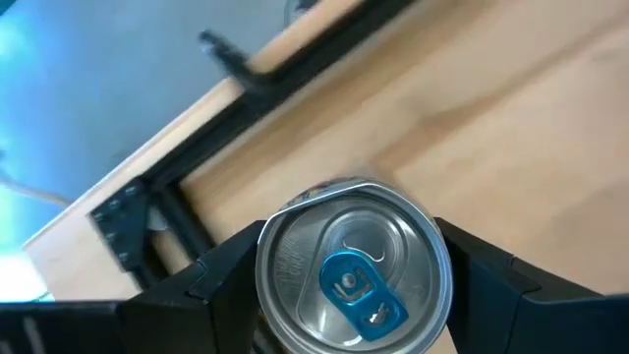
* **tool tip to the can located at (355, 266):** 0.030 meters
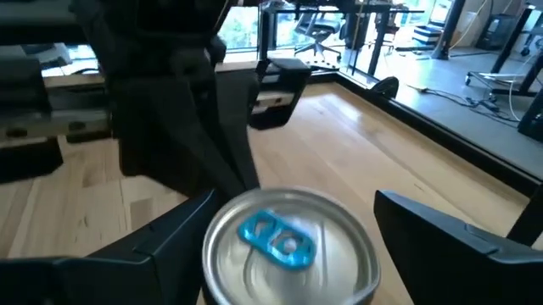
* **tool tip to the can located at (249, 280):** 0.040 meters
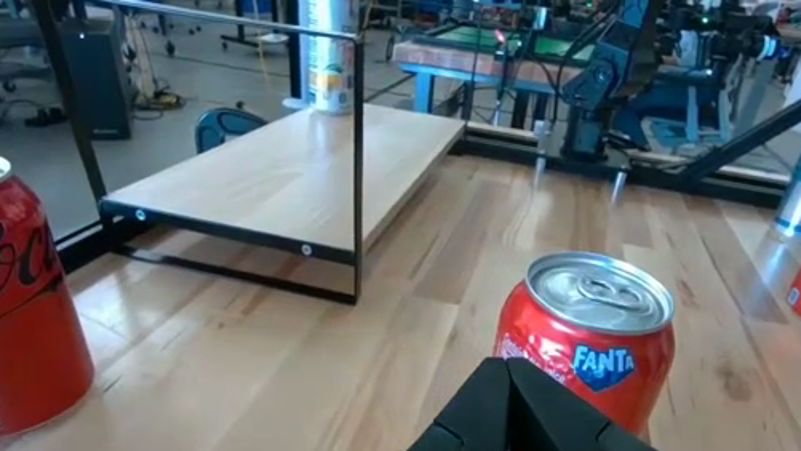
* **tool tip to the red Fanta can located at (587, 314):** 0.074 meters
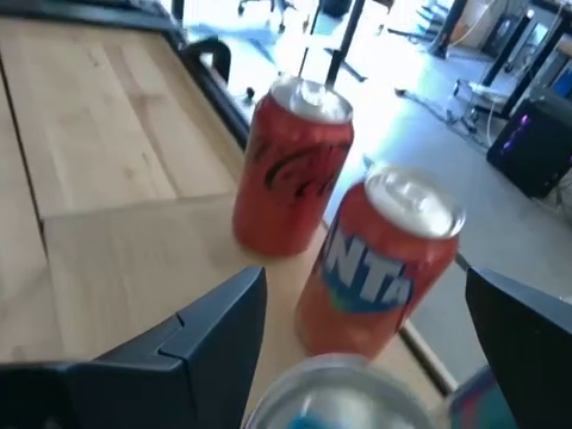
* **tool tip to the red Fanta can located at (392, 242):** 0.069 meters
